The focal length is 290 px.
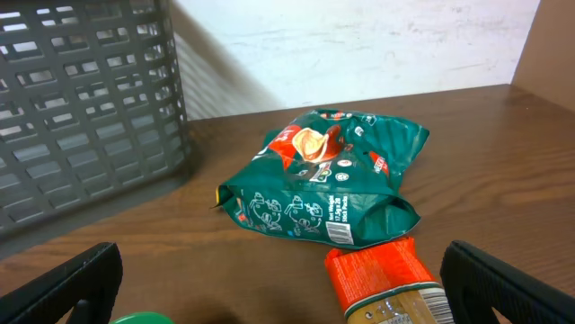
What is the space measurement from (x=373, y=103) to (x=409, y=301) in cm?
46.0

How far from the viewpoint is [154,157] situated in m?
0.368

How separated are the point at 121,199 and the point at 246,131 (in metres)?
0.249

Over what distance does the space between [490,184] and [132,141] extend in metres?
0.448

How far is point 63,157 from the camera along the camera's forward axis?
12.14 inches

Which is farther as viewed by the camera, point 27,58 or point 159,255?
point 159,255

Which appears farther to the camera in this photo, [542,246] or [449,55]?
[449,55]

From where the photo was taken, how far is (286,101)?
2.029ft

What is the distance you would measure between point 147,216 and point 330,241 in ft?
0.783

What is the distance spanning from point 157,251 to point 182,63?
14.67 inches

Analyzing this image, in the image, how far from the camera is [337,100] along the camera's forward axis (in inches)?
24.69

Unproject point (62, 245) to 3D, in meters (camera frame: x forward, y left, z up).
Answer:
(0.345, 0.266, -0.101)

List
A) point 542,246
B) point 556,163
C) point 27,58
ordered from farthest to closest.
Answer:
point 556,163 > point 542,246 > point 27,58

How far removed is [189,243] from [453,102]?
1.837 feet

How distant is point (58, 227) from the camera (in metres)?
0.349

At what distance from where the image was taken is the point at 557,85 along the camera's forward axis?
540 millimetres

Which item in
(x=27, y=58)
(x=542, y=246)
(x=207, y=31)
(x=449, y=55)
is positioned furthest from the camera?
(x=449, y=55)

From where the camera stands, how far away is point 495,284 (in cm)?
6.9

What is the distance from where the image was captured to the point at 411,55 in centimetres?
58.5

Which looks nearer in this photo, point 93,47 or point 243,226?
point 93,47

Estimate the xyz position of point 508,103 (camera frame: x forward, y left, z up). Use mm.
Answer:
(561, -436, 112)

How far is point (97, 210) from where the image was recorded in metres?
0.364

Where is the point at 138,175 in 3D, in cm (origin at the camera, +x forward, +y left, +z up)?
(36.8, 18.5, -1.9)
